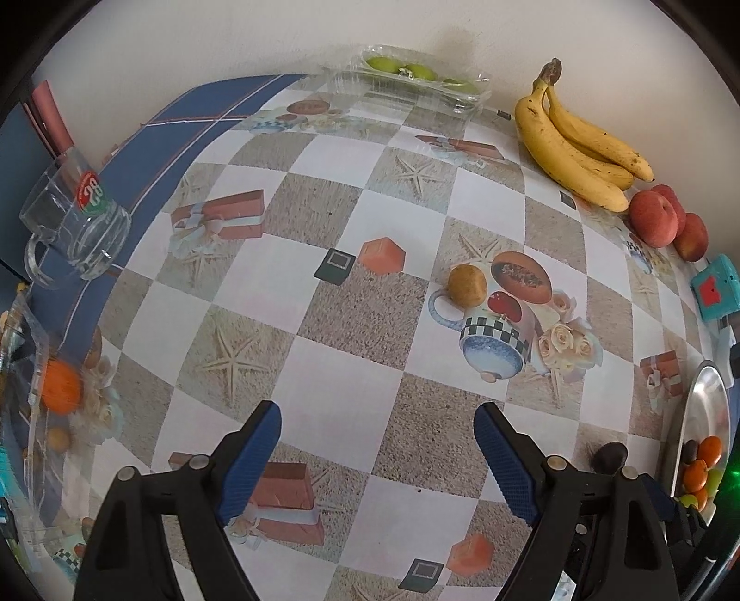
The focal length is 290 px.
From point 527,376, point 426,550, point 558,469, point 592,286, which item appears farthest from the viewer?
point 592,286

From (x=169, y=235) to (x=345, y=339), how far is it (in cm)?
18.0

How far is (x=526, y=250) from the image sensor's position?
0.196m

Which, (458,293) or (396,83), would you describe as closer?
(458,293)

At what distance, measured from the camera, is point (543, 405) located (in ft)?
0.520

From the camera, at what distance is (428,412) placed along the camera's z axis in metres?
0.155

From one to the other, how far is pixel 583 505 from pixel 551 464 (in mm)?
19

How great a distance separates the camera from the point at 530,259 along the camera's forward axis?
7.65 inches

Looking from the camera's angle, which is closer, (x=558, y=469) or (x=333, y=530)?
(x=558, y=469)

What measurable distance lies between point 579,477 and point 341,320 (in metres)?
0.146

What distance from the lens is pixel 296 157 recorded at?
213mm

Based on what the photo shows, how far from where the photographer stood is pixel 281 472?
0.138 meters

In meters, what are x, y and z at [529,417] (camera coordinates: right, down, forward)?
(0.099, 0.059, 0.156)

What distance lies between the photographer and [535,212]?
21.1cm

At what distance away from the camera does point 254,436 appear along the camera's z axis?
3.06 inches

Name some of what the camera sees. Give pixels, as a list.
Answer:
- plum (610, 455)

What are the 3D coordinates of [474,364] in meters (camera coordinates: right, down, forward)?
(0.061, 0.024, 0.166)

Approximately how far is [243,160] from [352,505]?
11.24 inches
